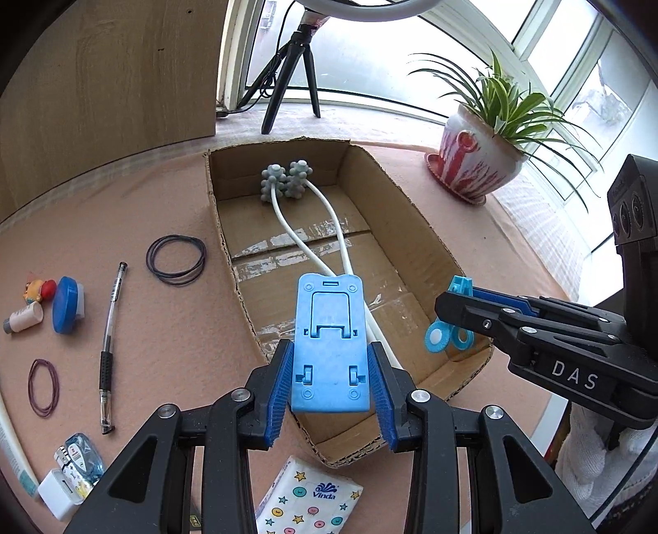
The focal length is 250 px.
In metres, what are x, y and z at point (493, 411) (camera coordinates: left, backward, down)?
(-0.054, -0.063, 0.044)

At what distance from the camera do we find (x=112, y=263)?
0.174 metres

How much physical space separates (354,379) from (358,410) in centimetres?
1.6

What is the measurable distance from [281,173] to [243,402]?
203 mm

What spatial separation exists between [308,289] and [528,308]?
13.6 cm

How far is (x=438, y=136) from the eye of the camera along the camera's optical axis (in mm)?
594

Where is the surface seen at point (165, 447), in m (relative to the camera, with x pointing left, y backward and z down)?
(0.047, -0.048, 0.047)

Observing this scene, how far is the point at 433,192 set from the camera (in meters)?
0.381

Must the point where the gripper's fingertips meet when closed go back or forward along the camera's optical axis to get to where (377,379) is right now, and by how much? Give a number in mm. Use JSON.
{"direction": "back", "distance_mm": 33}

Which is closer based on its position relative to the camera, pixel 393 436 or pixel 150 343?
pixel 393 436

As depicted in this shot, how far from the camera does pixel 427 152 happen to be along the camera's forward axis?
0.466 metres

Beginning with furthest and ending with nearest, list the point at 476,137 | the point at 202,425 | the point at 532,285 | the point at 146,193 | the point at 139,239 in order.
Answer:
the point at 532,285
the point at 476,137
the point at 146,193
the point at 139,239
the point at 202,425

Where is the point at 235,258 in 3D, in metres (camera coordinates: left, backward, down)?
(0.084, -0.211, -0.019)

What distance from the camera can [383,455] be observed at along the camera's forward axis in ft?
0.536

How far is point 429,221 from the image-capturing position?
333 millimetres

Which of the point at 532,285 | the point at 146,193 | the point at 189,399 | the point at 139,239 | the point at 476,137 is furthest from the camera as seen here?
the point at 532,285

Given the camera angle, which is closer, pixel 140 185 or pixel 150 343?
pixel 150 343

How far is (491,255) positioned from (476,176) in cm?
13.6

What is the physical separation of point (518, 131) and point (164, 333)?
1.767 feet

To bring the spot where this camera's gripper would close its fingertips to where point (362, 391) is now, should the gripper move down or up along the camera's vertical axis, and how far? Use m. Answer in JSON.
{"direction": "down", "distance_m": 0.018}

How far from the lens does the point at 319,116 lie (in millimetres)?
421

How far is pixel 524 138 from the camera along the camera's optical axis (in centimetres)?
27.2

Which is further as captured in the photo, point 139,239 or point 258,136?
point 258,136

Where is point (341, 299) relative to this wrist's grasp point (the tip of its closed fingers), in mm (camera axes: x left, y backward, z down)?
(-6, -6, -24)

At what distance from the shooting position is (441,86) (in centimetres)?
57.8

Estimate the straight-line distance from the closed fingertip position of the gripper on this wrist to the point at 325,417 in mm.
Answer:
74

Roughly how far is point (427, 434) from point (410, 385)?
28mm
